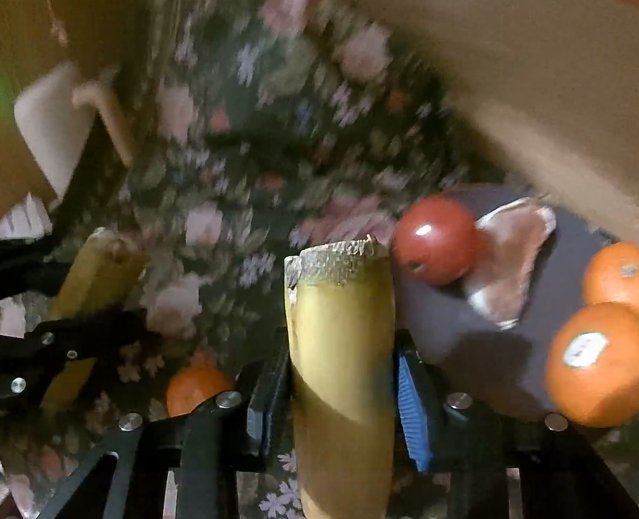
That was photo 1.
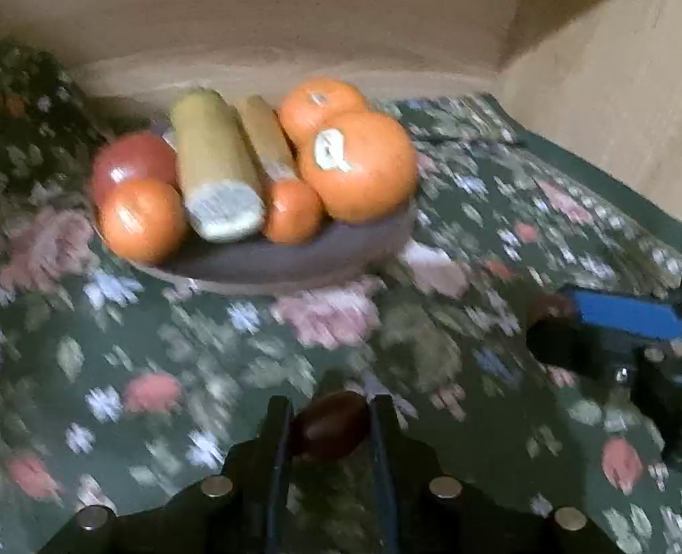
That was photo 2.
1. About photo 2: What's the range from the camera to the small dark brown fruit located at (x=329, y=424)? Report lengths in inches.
About 4 in
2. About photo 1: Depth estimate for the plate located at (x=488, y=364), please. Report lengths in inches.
About 6 in
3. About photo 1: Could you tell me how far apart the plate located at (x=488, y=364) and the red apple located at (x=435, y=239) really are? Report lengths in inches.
About 3 in
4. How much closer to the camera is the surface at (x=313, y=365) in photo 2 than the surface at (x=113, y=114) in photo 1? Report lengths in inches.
2 in
